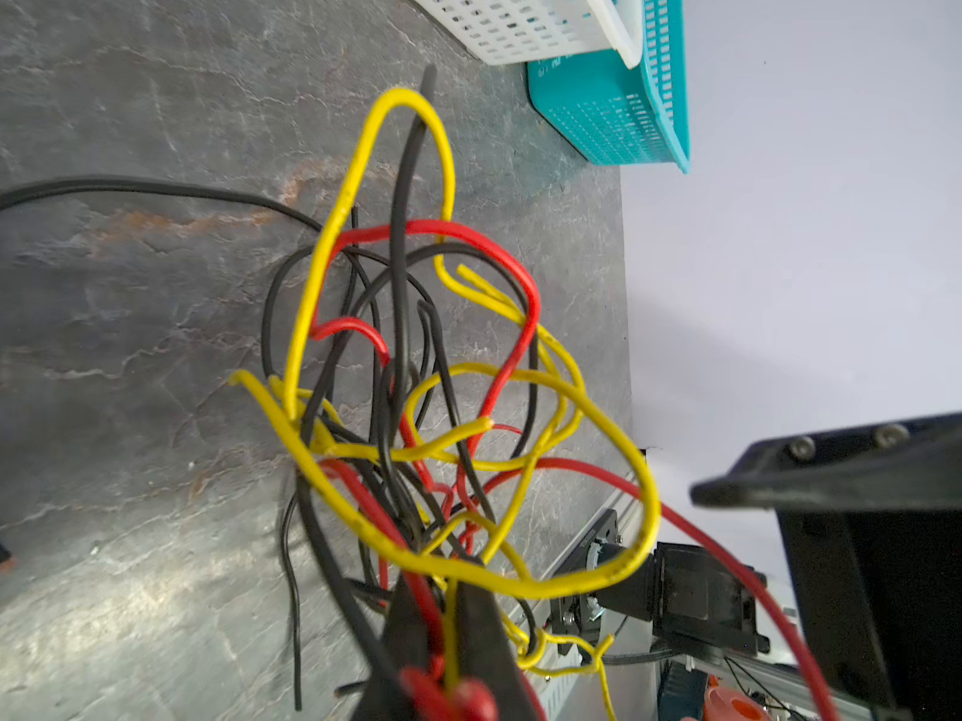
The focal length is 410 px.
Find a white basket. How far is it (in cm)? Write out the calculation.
Location: (512, 31)
Opposite edges: (453, 33), (643, 33)
Span in pixels = 643 − 453 = 190 px
True span ≈ 12.8 cm
Depth = focal length × true span / span in pixels = 410 × 12.8 / 190 = 27.6 cm
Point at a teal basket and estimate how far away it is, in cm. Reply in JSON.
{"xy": [616, 109], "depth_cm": 35.6}
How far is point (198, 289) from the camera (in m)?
0.152
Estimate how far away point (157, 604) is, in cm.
13.8
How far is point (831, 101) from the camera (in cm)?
54.2
